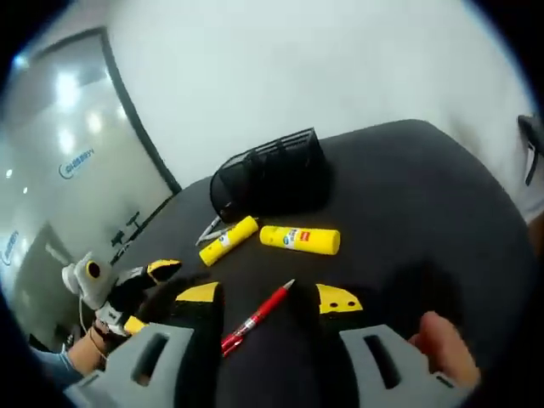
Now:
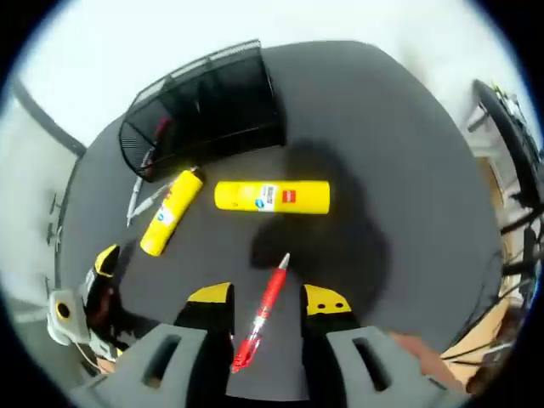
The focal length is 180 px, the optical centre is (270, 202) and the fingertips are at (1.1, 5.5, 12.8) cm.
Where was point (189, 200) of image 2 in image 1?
[247, 235]
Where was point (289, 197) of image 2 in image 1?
[304, 237]
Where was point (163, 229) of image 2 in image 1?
[220, 248]
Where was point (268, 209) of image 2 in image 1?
[290, 245]
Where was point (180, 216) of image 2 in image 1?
[237, 243]
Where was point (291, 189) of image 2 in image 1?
[308, 231]
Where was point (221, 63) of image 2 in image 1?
[287, 144]
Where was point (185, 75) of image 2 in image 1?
[263, 150]
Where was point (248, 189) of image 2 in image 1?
[281, 231]
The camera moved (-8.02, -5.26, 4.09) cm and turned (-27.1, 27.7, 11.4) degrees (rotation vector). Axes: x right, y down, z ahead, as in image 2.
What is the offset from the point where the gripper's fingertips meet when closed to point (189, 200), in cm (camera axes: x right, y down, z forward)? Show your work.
In image 1: (247, 235)
Lens distortion: too large to triangulate
Estimated depth ~ 20.2 cm
Right of the camera ~ -9.7 cm
Down from the camera ~ -0.3 cm
From the fingertips = (right, down, depth) - fingertips = (-9.7, -0.3, 20.2) - (1.1, 5.5, 12.8) = (-10.8, -5.8, 7.4) cm
Between the fingers? no
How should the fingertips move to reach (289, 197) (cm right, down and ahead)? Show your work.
In image 1: (304, 237)
Lens distortion: small
Without the rotation = (304, 237) rotated by (27.1, -27.7, -11.4) degrees = (211, 150)
Disparity in x = 211 - 289 = -78 px
Pixels from centre = 211 - 270 = -59 px
Depth = (focal length * move right - pixels from centre * move ahead) / disparity = (180 * (-8.02) - (-59) * 4.09) / (-78) = (-1443.6 - (-241.31)) / (-78) = -1202.29 / (-78) = 15.4 cm
Right of the camera = (x - centre x) * depth / focal length = (289 - 270) * 15.4 / 180 = 1.6 cm
Down from the camera = (y - centre y) * depth / focal length = (197 - 202) * 15.4 / 180 = -0.4 cm
From the fingertips = (right, down, depth) - fingertips = (1.6, -0.4, 15.4) - (1.1, 5.5, 12.8) = (0.5, -5.9, 2.6) cm
Between the fingers? no
